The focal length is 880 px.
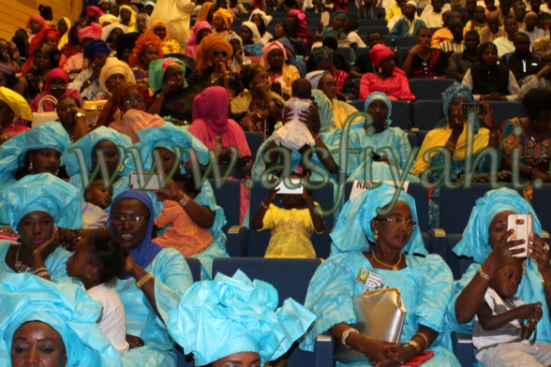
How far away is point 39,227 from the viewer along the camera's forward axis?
3644 millimetres

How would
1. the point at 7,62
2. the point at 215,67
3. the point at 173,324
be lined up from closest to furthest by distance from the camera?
1. the point at 173,324
2. the point at 215,67
3. the point at 7,62

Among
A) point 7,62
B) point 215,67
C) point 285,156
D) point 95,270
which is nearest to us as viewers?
point 95,270

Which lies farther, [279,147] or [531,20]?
[531,20]

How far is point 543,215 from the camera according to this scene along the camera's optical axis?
467 centimetres

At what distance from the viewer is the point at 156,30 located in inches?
376

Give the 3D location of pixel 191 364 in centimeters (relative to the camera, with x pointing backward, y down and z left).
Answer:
(-323, 66, 30)

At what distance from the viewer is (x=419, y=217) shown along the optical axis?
4.82m

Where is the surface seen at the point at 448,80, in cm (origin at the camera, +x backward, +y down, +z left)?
(-817, -98, -163)

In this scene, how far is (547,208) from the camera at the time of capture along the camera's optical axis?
467cm

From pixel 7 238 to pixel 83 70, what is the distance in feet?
15.5

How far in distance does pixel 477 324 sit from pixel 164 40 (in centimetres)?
666

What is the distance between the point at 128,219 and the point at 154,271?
0.77 ft

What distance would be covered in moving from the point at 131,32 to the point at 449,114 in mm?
5061

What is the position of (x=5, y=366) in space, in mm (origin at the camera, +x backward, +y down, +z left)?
(-2325, 474, 698)

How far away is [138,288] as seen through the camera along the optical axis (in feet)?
11.3

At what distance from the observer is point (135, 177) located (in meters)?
4.25

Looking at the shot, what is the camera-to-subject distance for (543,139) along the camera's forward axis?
5123 mm

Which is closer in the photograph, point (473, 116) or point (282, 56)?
point (473, 116)

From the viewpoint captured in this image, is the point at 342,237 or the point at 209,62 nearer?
the point at 342,237

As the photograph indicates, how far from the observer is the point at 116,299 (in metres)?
3.18

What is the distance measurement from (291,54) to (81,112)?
9.41 ft

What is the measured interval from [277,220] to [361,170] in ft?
2.20
